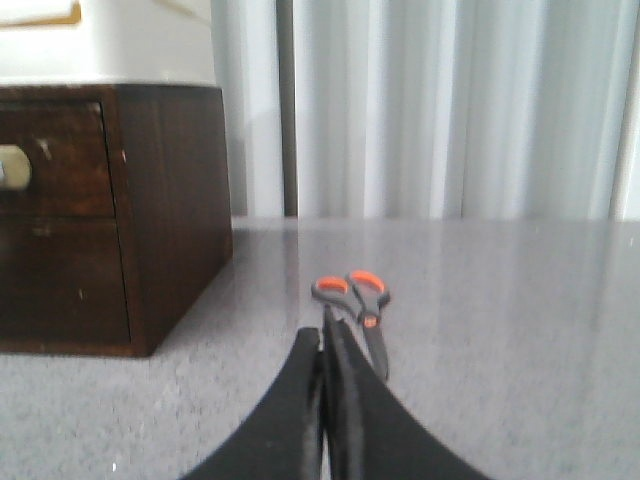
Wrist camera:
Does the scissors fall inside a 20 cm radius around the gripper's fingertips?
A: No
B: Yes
A
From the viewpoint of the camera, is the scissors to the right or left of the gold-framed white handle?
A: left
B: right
B
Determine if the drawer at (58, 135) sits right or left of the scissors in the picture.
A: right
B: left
B
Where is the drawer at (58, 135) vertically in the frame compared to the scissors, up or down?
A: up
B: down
A
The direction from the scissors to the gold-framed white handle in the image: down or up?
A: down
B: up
B
